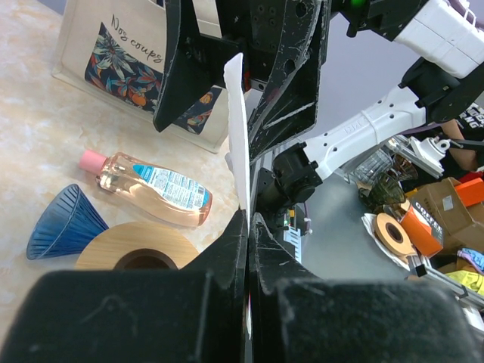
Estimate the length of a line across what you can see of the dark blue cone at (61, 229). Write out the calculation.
True span ≈ 9.1 cm
Opposite edges: (29, 259), (91, 203)
Span in pixels = √((91 − 29)² + (259 − 203)²) = 84 px
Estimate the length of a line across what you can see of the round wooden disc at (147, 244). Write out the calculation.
True span ≈ 9.6 cm
Opposite edges: (87, 246), (192, 244)
Span in pixels = √((192 − 87)² + (246 − 244)²) = 105 px
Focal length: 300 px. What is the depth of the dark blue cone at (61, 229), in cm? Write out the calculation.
Depth = focal length × true span ÷ span in pixels = 300 × 9.1 ÷ 84 = 32.5 cm
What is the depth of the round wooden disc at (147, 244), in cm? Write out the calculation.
Depth = focal length × true span ÷ span in pixels = 300 × 9.6 ÷ 105 = 27.4 cm
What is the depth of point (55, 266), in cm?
35.4
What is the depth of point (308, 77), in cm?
21.3
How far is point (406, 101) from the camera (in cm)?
46.1
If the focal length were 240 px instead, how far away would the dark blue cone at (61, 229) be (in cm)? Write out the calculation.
Depth = focal length × true span ÷ span in pixels = 240 × 9.1 ÷ 84 = 26.0 cm
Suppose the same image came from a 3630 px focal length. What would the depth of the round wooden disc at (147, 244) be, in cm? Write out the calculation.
Depth = focal length × true span ÷ span in pixels = 3630 × 9.6 ÷ 105 = 331.9 cm
